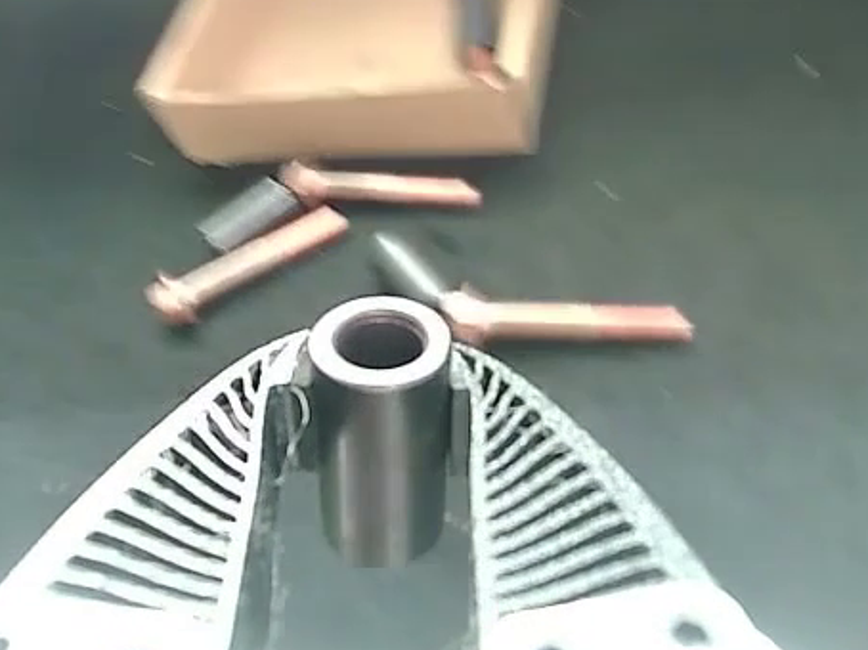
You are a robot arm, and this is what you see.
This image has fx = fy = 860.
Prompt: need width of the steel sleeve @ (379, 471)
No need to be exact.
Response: About 2cm, judging by the image.

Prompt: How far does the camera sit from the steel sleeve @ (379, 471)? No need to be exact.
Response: It's 12cm away.

